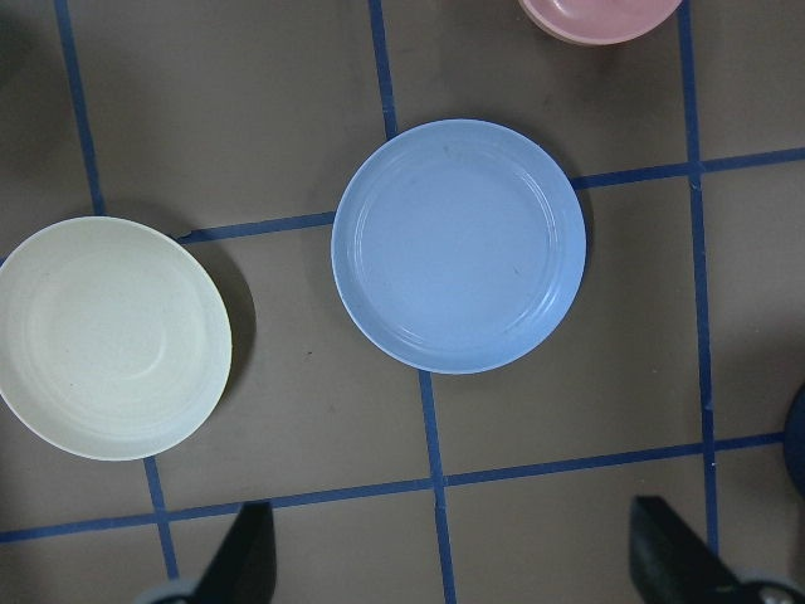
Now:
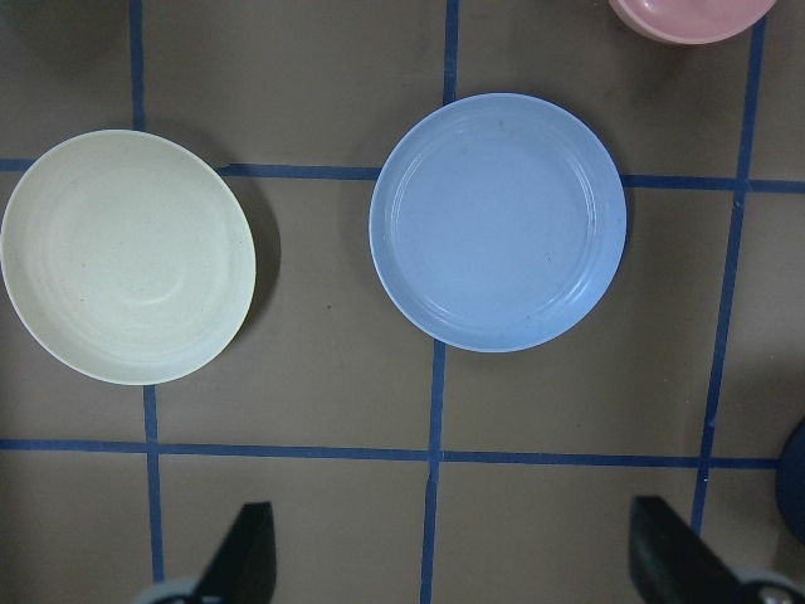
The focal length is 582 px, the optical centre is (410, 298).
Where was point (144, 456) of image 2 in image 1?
[154, 526]
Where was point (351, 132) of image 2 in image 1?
[303, 181]
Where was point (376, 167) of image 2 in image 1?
[332, 211]
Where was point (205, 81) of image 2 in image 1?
[155, 156]
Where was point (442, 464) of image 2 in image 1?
[447, 490]
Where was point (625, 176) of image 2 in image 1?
[577, 179]
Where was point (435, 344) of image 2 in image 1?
[419, 373]
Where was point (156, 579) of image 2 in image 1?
out of view
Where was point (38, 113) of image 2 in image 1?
[2, 213]
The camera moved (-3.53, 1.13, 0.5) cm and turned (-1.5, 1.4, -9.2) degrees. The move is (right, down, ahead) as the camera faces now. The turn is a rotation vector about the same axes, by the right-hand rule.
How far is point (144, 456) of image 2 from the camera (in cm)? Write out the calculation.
In image 1: (154, 526)
Lens distortion: small
Corrected for the turn = (154, 526) rotated by (1.5, -1.4, 9.2) degrees = (107, 466)
Disparity in x = 107 - 144 = -37 px
Pixels from centre = 107 - 410 = -303 px
Depth = (focal length · move right - pixels from centre · move ahead) / disparity = (582 · (-3.53) - (-303) · 0.5) / (-37) = (-2054.46 - (-151.5)) / (-37) = -1902.96 / (-37) = 51.4 cm
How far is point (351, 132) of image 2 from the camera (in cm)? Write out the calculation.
In image 1: (303, 181)
Lens distortion: small
Corrected for the turn = (303, 181) rotated by (1.5, -1.4, 9.2) degrees = (309, 148)
Disparity in x = 309 - 351 = -42 px
Pixels from centre = 309 - 410 = -101 px
Depth = (focal length · move right - pixels from centre · move ahead) / disparity = (582 · (-3.53) - (-101) · 0.5) / (-42) = (-2054.46 - (-50.5)) / (-42) = -2003.96 / (-42) = 47.7 cm
